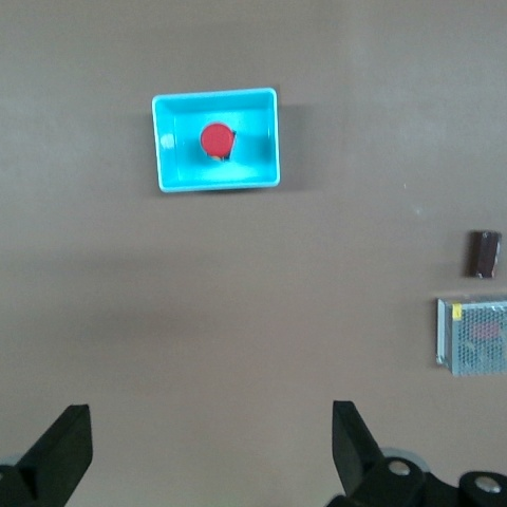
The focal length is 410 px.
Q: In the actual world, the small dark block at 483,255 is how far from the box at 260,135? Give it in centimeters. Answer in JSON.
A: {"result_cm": 33.3}
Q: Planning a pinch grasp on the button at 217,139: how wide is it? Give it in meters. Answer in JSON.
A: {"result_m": 0.039}
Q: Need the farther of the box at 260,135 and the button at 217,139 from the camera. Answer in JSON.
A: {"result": "box"}
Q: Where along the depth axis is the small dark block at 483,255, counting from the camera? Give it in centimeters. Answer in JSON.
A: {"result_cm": 53.6}
